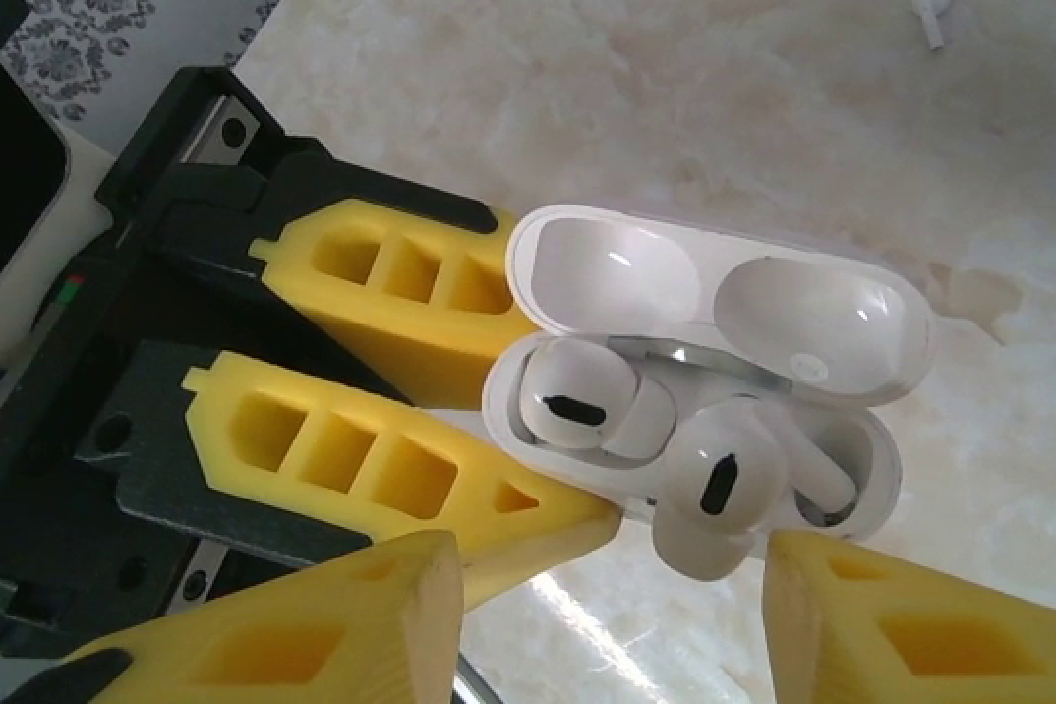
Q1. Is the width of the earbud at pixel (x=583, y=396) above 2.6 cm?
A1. no

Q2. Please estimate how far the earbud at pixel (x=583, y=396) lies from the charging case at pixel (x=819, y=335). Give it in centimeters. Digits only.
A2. 3.5

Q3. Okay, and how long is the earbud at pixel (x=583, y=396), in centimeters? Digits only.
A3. 2.3

